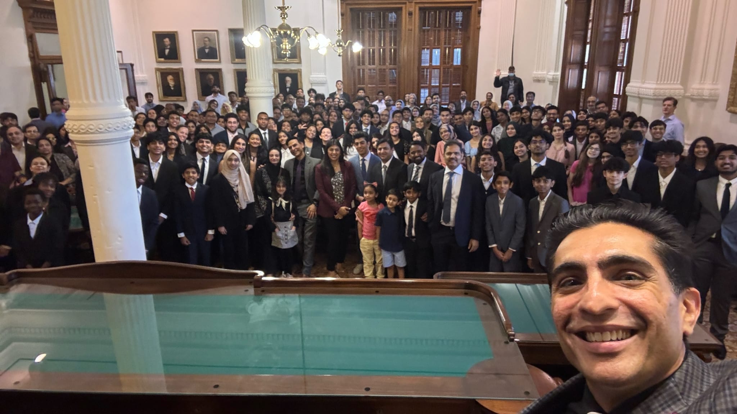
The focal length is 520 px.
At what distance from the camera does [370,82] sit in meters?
16.4

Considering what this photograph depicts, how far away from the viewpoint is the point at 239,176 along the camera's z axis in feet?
18.7

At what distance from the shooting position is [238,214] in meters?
5.74

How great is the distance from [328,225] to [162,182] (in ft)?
6.25

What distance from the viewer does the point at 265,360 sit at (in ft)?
8.18

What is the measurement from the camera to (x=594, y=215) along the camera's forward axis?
1.10 metres

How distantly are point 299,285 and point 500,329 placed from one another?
1.15 m

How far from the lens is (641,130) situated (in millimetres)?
6578

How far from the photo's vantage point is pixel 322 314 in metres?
2.84

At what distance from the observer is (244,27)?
31.7 ft

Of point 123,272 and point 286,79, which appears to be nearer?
point 123,272

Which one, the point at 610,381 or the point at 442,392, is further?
the point at 442,392

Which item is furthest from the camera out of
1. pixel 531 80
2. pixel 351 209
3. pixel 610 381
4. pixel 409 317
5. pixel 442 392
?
pixel 531 80

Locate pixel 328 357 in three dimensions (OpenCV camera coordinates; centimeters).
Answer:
(-19, 73, 251)

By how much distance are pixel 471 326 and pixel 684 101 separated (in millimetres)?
7020

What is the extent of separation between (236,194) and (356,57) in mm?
11524

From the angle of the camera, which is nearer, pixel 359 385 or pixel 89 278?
pixel 359 385

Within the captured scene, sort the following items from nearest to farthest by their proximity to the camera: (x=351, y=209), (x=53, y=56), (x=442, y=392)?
(x=442, y=392) → (x=351, y=209) → (x=53, y=56)

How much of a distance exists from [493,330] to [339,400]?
912 millimetres

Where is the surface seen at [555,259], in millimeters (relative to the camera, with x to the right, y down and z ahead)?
(390, 110, 1082)

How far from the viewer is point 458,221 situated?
5148 millimetres

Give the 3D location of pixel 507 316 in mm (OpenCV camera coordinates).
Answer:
(728, 574, 2713)

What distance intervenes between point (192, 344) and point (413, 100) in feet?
32.8
